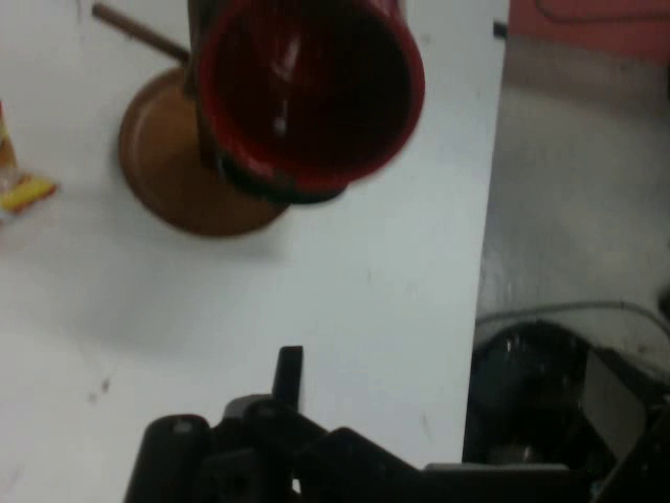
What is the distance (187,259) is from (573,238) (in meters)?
0.872

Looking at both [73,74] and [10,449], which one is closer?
[10,449]

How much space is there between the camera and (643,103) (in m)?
1.262

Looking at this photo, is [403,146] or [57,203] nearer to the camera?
[403,146]

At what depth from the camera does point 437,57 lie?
1.864 feet

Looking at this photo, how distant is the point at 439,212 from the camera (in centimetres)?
53.4

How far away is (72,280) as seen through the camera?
47.1cm

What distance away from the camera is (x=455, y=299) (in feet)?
1.703

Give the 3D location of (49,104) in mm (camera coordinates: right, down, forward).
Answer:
(-223, -114, 498)

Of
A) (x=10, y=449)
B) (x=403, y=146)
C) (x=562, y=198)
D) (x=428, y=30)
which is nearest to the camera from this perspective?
(x=403, y=146)

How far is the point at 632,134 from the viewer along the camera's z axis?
124.2 centimetres

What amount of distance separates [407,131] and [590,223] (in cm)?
100.1

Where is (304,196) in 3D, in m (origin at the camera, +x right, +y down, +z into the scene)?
(-0.021, -0.035, 0.412)

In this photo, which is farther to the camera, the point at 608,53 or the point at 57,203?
the point at 608,53

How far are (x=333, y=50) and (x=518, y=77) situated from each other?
38.70 inches

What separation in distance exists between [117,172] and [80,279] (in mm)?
88

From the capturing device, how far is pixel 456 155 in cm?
54.9

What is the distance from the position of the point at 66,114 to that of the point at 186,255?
0.145 metres

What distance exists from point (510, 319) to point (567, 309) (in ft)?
0.371

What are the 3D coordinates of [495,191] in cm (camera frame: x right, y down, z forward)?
(29.2, -10.9, 116.0)

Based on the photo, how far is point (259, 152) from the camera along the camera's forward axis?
0.300 m

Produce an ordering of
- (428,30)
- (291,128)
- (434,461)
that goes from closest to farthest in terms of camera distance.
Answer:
(291,128) < (434,461) < (428,30)

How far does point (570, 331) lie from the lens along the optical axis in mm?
992
